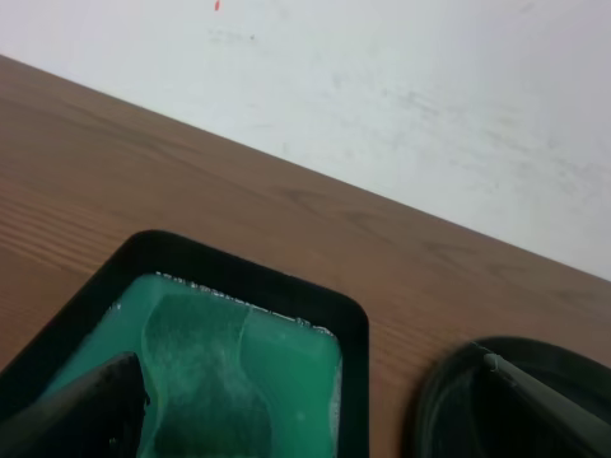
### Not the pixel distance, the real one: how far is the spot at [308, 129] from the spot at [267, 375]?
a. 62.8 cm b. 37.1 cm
b

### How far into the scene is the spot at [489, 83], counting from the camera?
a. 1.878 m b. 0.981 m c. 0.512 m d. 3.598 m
c

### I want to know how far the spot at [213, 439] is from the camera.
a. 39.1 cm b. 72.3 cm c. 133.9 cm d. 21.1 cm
d

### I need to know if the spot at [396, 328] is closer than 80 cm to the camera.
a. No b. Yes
b

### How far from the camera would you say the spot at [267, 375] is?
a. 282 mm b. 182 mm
a

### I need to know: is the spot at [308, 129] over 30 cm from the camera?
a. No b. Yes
b

